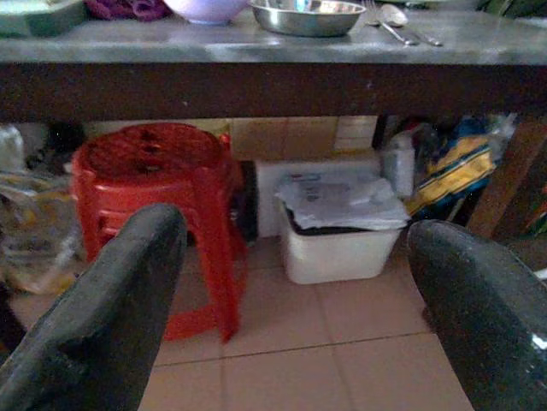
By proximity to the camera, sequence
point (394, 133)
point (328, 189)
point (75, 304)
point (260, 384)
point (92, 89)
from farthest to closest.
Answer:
point (394, 133)
point (328, 189)
point (260, 384)
point (92, 89)
point (75, 304)

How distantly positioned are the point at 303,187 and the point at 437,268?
893 millimetres

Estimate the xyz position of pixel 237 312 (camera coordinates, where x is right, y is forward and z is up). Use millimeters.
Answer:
(-100, 864, -269)

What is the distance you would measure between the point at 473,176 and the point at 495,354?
3.183ft

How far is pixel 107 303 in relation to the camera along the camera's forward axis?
0.060 meters

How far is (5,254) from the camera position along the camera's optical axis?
0.913 metres

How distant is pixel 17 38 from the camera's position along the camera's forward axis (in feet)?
1.204

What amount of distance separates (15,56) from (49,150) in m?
0.797

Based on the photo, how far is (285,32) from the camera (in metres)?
0.427

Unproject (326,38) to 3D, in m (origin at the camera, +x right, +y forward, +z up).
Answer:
(0.060, 0.428, 0.204)

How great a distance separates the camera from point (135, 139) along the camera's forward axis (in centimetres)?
73.8

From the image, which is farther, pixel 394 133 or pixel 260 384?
pixel 394 133

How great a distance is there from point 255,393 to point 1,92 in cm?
73.1

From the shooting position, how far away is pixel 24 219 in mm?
840

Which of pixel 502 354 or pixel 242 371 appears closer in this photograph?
pixel 502 354

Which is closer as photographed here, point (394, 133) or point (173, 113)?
point (173, 113)

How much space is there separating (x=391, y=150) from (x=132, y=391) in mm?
1086

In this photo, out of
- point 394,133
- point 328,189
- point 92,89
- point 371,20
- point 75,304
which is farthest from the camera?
point 394,133

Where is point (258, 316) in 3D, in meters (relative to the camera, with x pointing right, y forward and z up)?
(-0.051, 0.942, -0.303)

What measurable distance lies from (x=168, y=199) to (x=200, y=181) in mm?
65

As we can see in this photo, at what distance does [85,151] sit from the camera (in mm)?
688

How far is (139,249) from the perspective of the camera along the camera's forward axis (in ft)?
0.238

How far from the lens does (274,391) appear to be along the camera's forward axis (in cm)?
79.3
